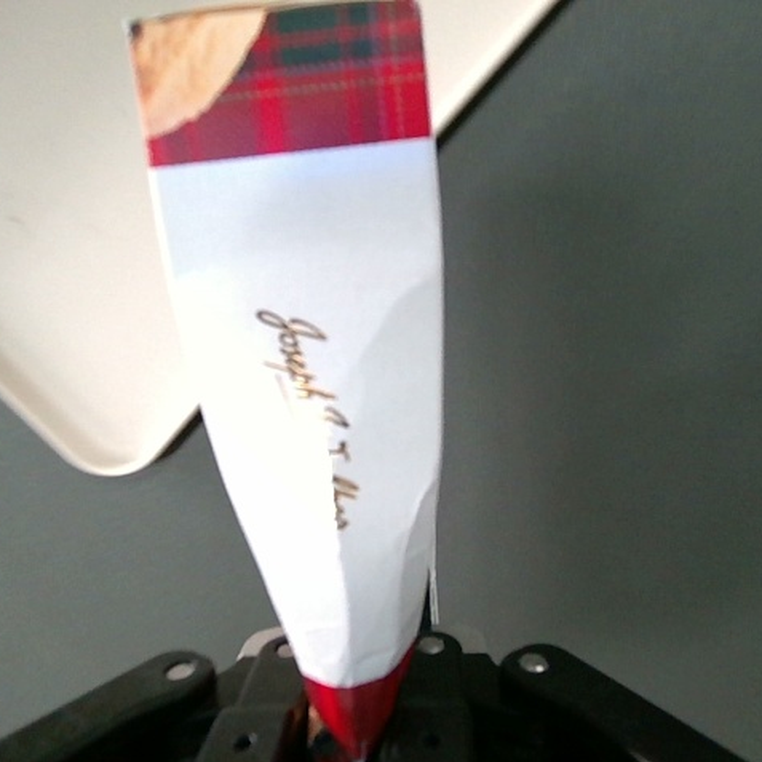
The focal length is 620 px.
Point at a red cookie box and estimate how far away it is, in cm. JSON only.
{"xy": [320, 384], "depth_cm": 8.3}
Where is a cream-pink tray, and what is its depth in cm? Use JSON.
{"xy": [27, 240], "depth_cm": 28.8}
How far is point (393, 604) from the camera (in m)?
0.09
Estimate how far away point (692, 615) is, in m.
0.27
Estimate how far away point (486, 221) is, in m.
0.26
